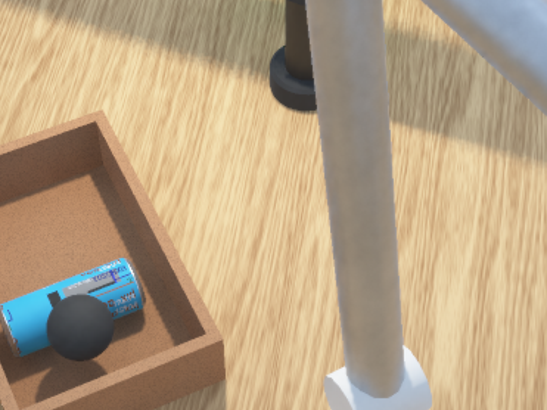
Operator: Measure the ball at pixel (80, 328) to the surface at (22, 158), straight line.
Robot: 0.23 m
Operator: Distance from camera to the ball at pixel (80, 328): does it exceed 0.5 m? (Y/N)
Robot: Y
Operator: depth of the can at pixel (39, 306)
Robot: 1.17 m
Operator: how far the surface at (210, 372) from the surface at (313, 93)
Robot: 0.35 m
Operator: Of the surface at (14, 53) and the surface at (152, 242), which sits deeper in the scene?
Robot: the surface at (14, 53)
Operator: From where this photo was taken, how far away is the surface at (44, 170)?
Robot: 1.30 m
